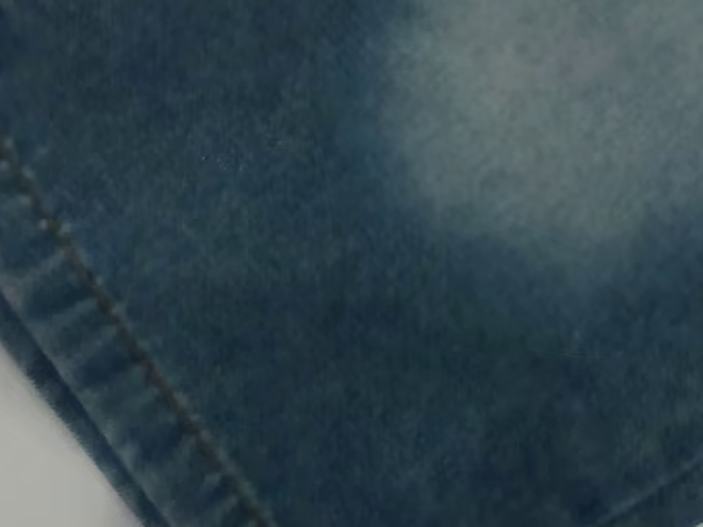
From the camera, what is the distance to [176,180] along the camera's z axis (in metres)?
0.25

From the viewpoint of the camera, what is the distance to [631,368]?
0.849 feet

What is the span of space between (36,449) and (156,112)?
70 millimetres

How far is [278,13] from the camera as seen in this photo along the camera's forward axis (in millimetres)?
258

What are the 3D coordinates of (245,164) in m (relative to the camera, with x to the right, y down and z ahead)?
(-0.021, -0.020, 0.255)

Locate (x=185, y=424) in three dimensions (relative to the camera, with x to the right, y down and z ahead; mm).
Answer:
(-33, 32, 253)

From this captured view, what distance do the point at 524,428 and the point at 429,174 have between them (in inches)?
2.19

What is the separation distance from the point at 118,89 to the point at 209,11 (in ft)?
0.08

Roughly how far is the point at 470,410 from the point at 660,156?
2.62 inches

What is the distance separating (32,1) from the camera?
25.4 centimetres

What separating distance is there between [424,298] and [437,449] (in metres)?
0.03

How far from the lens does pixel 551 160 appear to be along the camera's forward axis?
0.852 feet

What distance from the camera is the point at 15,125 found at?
25.3 centimetres

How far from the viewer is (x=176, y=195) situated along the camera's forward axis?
0.833ft

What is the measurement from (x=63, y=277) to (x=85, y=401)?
0.03m

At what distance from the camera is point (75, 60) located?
0.834ft

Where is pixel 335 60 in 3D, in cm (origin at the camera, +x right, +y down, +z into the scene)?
(-0.3, -4.1, 25.9)

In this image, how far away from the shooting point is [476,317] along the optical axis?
25.7 centimetres
